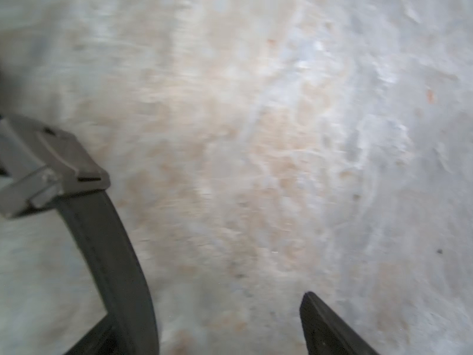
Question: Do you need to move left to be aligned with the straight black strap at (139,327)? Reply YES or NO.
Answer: YES

